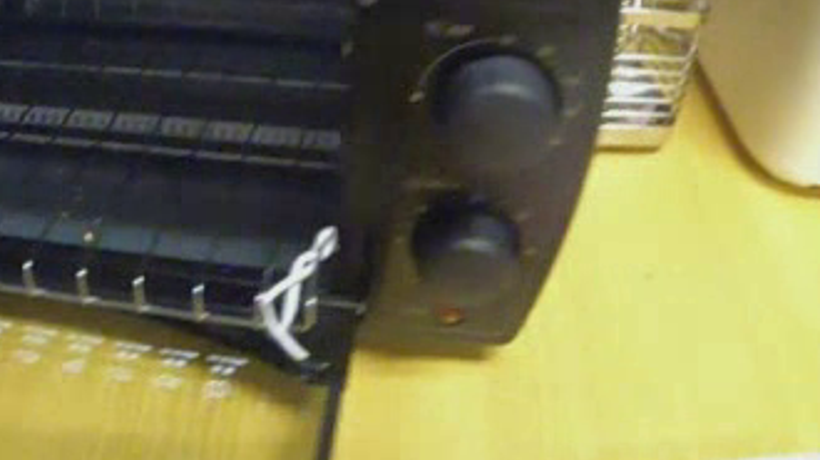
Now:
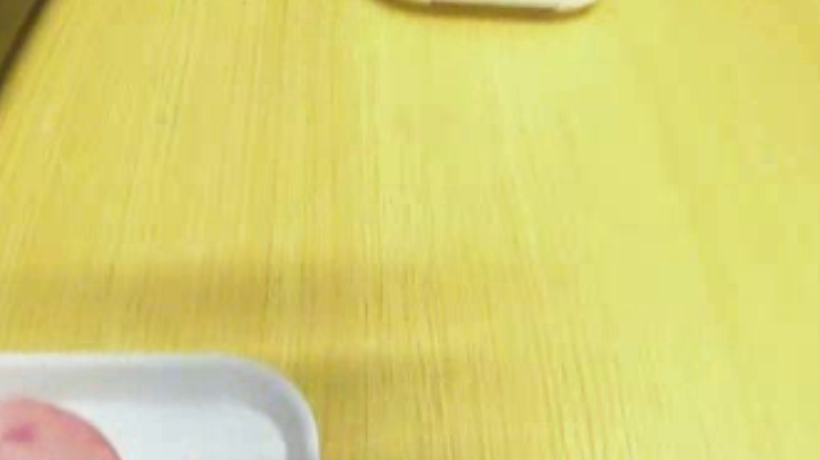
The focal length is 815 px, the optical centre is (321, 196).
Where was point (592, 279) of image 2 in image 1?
out of view
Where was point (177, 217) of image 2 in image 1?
[703, 359]
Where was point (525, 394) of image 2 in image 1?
out of view
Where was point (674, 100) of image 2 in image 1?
out of view
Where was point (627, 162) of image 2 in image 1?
out of view
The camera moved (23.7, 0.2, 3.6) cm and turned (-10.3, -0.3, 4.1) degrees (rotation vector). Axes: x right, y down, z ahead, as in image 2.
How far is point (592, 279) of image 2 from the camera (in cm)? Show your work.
Same point in image 1: out of view, so can't triangulate
Estimated depth ~ 28.6 cm
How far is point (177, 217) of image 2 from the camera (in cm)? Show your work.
Same point in image 1: (703, 359)
Lens distortion: too large to triangulate
Estimated depth ~ 31.1 cm
